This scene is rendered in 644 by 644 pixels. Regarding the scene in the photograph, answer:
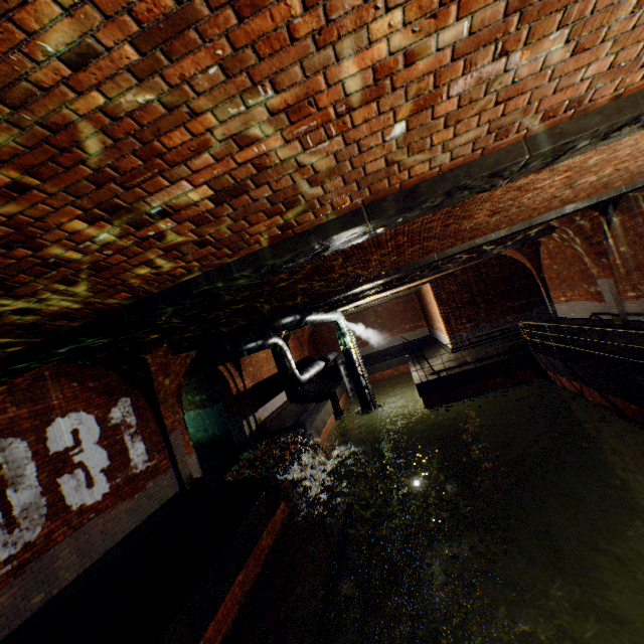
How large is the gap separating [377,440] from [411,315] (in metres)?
12.2

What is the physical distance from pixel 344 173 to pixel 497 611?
40.4ft

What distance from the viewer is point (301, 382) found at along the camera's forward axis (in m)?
13.6

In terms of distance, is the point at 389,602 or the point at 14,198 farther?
the point at 389,602

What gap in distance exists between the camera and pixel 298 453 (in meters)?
12.0

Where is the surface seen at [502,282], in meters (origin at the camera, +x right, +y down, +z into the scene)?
(8.98, -1.98, 16.02)

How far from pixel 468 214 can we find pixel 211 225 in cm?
501

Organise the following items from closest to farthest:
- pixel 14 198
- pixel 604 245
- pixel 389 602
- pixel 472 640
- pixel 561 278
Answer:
pixel 14 198
pixel 472 640
pixel 389 602
pixel 604 245
pixel 561 278

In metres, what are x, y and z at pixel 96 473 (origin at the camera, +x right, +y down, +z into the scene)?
(-4.91, 3.29, 7.00)

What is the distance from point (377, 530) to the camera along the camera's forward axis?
13.4m

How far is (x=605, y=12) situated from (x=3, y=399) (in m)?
7.87

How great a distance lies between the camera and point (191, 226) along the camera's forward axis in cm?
234

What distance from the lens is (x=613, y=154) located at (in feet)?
16.7

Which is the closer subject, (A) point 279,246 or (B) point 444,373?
(A) point 279,246

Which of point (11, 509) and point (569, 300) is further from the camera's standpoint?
point (569, 300)

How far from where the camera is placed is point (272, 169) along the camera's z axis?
79.4 inches

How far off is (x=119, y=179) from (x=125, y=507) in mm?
8248

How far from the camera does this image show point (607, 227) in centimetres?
1030

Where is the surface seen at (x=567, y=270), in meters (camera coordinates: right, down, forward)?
(10.12, -2.14, 13.30)

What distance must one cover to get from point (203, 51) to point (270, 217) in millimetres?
1240

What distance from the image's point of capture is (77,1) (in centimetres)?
101

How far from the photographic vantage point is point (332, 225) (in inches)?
107

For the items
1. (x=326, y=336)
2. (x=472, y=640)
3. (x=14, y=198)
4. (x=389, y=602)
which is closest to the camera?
(x=14, y=198)
